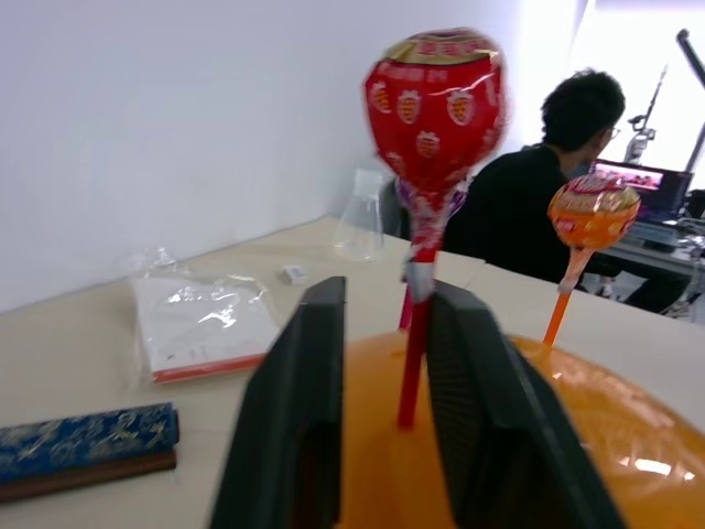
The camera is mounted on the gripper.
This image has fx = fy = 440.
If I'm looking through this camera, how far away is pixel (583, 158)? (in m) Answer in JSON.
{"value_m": 1.186}
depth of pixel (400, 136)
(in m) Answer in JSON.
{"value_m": 0.086}
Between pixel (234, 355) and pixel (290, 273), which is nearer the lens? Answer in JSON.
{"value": "pixel (234, 355)"}
